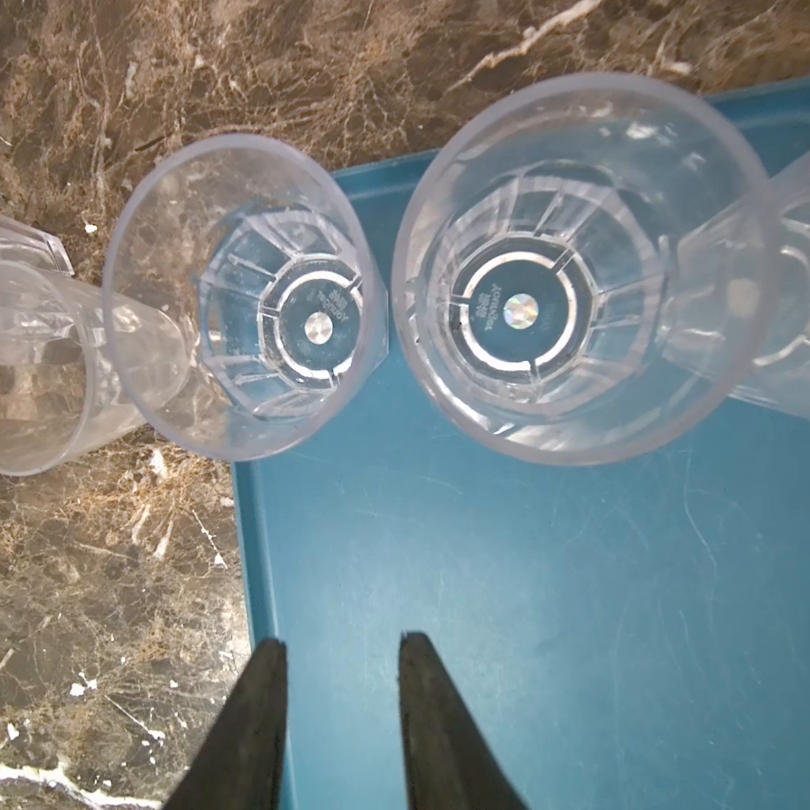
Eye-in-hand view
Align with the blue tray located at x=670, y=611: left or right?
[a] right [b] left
[a]
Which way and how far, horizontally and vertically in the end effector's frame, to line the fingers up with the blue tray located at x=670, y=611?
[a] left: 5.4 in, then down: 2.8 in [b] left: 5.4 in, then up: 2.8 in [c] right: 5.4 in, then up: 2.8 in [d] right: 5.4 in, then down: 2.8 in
[d]
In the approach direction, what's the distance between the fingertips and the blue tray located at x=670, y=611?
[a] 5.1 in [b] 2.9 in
[b]
